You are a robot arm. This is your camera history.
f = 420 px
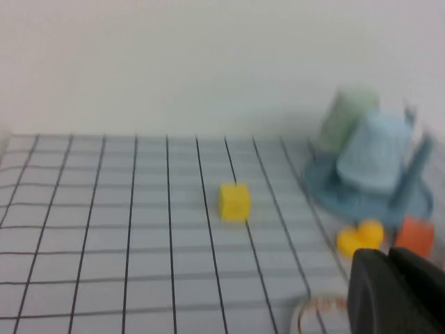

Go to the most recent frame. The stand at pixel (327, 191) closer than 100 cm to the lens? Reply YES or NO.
YES
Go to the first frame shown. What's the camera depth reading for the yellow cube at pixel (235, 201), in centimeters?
52.7
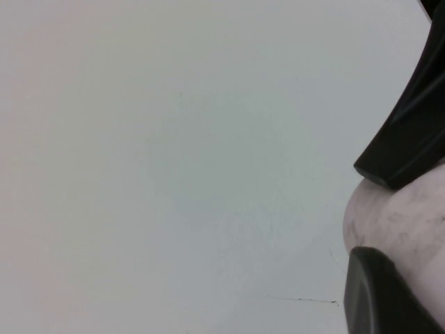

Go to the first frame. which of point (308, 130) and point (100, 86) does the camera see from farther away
point (308, 130)
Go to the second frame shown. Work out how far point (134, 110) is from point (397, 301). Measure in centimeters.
39.3
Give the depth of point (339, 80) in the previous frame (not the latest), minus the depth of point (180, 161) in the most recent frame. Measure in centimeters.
24.4
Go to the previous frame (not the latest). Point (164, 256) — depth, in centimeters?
48.3
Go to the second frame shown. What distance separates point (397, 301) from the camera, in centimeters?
8.6
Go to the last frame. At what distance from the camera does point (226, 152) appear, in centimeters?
44.5
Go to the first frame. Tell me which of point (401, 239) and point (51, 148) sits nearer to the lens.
point (401, 239)
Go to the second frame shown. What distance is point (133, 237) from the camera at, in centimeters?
42.2
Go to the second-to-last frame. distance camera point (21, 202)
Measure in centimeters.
52.7
